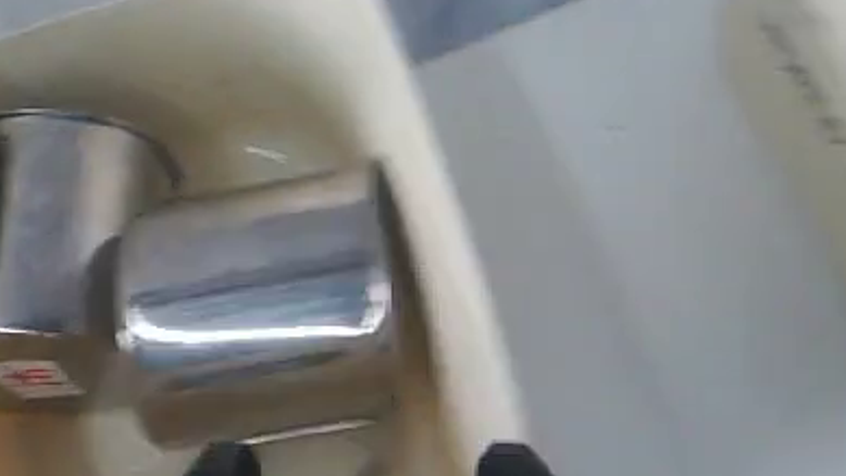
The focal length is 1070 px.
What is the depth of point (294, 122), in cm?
42.0
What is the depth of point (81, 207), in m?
0.371
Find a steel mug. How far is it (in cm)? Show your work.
Position in the image: (16, 309)
Edges: (33, 410), (40, 110)
Size in the image = sqrt((40 - 33)**2 + (410 - 110)**2) = 300 px
Actual size ~ 10.7 cm
Depth = focal length * actual size / size in the image = 1070 * 10.7 / 300 = 38.2 cm
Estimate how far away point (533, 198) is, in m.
0.417
